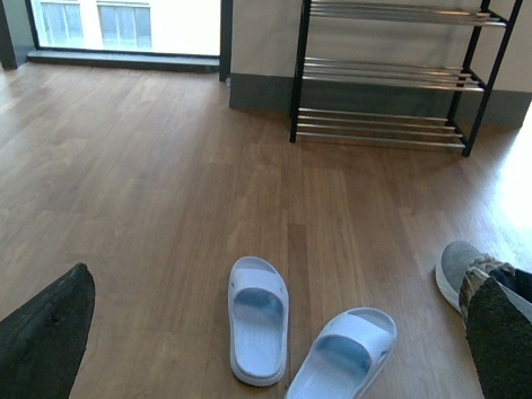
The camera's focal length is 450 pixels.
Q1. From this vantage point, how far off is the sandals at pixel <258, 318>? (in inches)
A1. 26.5 in.

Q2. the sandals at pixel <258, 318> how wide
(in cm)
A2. About 8.8 cm.

